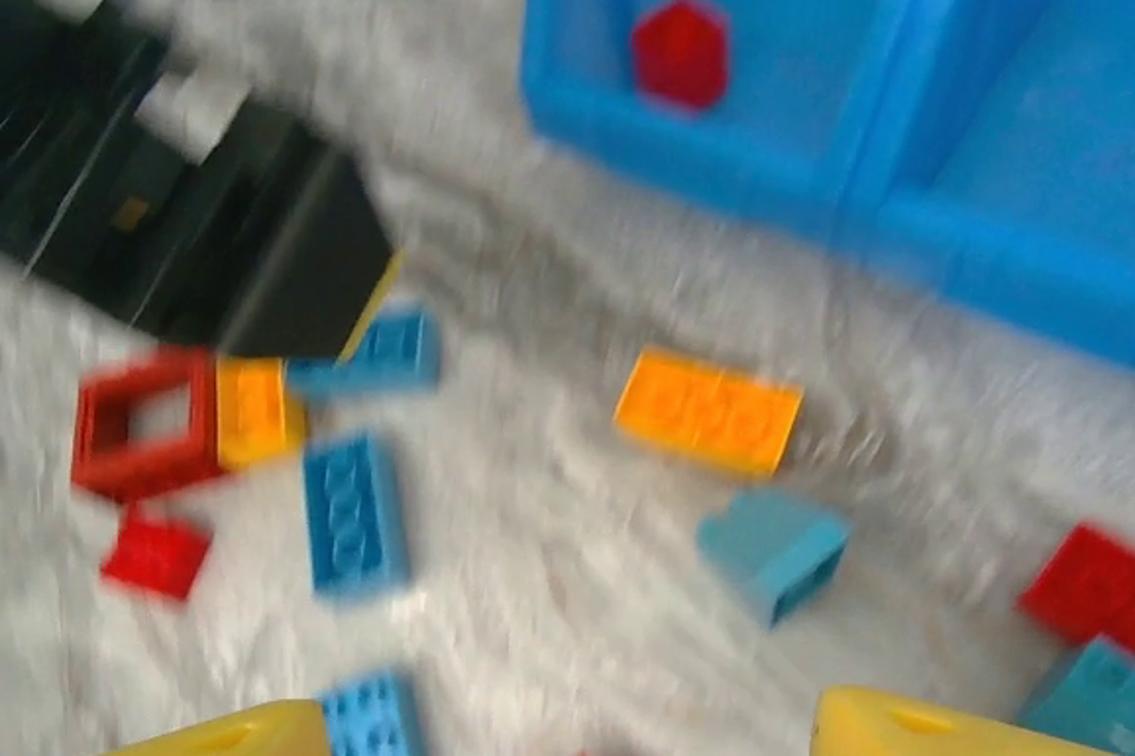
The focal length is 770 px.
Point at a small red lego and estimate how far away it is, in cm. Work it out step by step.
Location: (682, 40)
Opposite edges: (633, 55), (727, 48)
Size in the image = sqrt((727 - 633)^2 + (55 - 48)^2) = 94 px
Physical size: about 4.3 cm
Depth = focal length * physical size / size in the image = 770 * 4.3 / 94 = 35.2 cm
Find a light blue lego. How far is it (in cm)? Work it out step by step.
Location: (778, 544)
Opposite edges: (738, 497), (819, 588)
Size in the image = sqrt((819 - 738)^2 + (588 - 497)^2) = 122 px
Physical size: about 4.1 cm
Depth = focal length * physical size / size in the image = 770 * 4.1 / 122 = 25.9 cm
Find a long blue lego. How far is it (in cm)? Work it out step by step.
Location: (358, 554)
Opposite edges: (342, 441), (364, 595)
Size in the image = sqrt((364 - 342)^2 + (595 - 441)^2) = 156 px
Physical size: about 6.4 cm
Depth = focal length * physical size / size in the image = 770 * 6.4 / 156 = 31.6 cm
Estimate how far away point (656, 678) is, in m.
0.271
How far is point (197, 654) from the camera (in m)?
0.312
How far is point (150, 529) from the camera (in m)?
0.319
